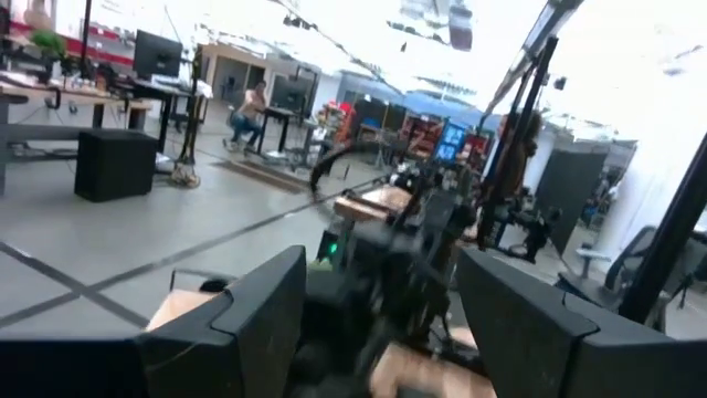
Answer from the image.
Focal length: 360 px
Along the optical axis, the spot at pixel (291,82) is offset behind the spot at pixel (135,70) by 5.7ft.
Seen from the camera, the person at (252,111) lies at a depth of 17.8ft.
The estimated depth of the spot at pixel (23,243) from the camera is 7.2ft.
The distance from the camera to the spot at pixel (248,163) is 17.9ft.
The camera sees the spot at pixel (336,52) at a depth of 16.8ft.
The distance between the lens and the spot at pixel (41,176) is 10.3ft.
